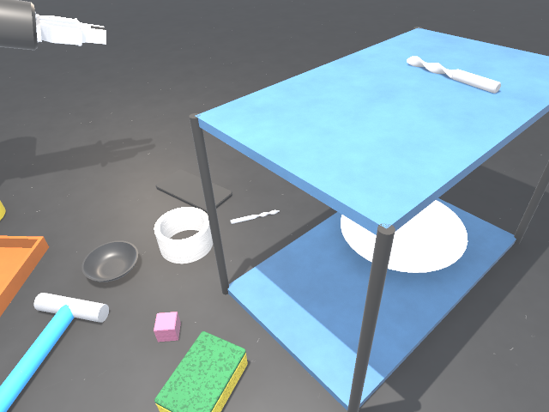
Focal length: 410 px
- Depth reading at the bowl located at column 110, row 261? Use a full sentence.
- Measured from the camera, the bowl located at column 110, row 261 is 69.9 cm away.
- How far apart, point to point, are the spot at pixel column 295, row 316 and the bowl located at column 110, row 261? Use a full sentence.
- The distance separating the spot at pixel column 295, row 316 and the bowl located at column 110, row 261 is roughly 33.9 cm.
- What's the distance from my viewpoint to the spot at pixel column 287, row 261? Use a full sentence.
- The z-distance from the camera to the spot at pixel column 287, row 261 is 67.3 cm.
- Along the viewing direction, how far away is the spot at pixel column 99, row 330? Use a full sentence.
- The spot at pixel column 99, row 330 appears at a camera distance of 59.7 cm.
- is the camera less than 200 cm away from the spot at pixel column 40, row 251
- yes
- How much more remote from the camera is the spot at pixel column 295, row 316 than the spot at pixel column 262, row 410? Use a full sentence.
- Taking the spot at pixel column 262, row 410 as the reference, the spot at pixel column 295, row 316 is farther away by 9.1 cm.
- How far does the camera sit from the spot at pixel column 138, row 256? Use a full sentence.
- In this image, the depth of the spot at pixel column 138, row 256 is roughly 71.2 cm.
